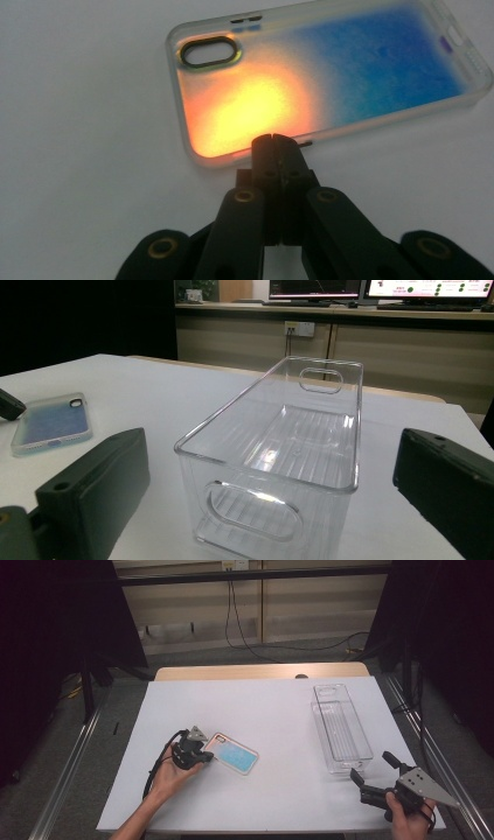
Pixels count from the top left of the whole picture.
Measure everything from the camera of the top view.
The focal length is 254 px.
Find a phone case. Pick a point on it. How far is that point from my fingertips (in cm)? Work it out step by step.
Where the fingertips would meet: at (269, 157), depth: about 11.4 cm
Phone case: at (326, 76), depth: about 11.3 cm
Forward = object depth - fingertip depth = 11.3 - 11.4 = -0.1 cm
Right of the fingertips: about 2.6 cm
Down from the fingertips: about -3.6 cm
Straight-line distance = sqrt(forward^2 + right^2 + down^2) = sqrt((-0.1)^2 + 2.6^2 + (-3.6)^2) = 4.4 cm
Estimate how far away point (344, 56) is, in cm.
11.8
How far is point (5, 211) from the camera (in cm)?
10.9
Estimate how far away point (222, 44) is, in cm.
13.1
